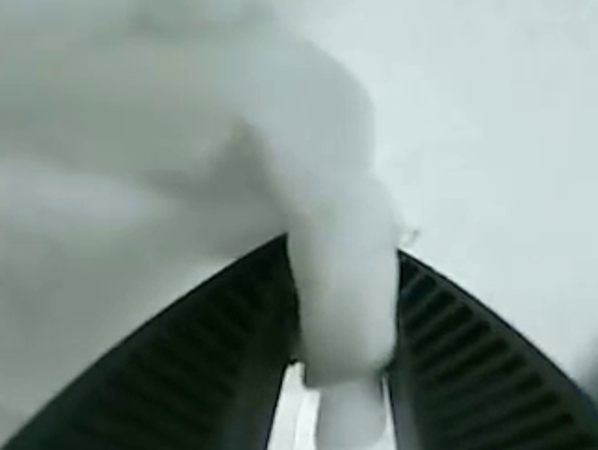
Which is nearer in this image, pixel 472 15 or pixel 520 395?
pixel 520 395

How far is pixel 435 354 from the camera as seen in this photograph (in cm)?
10.7

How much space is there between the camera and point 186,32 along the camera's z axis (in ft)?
0.519

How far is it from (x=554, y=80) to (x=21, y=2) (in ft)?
0.340

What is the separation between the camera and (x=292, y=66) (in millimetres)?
163

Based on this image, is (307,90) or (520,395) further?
(307,90)

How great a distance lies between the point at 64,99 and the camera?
0.159 metres

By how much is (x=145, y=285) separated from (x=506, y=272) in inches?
2.98

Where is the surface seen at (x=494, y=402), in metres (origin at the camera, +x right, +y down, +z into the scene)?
(0.022, 0.020, 0.097)

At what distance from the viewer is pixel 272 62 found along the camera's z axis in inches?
6.35

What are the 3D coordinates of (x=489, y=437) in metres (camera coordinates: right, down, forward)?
(0.021, 0.023, 0.091)

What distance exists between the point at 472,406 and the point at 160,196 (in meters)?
0.088

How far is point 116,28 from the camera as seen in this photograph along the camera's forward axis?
0.157 meters

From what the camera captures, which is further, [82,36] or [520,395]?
[82,36]

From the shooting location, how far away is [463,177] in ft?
0.571

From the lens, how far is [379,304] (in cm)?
12.3

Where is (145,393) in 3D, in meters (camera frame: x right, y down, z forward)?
(-0.017, 0.019, 0.100)

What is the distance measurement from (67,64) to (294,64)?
0.042 meters

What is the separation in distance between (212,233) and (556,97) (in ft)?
0.247

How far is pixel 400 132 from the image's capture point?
17.1cm
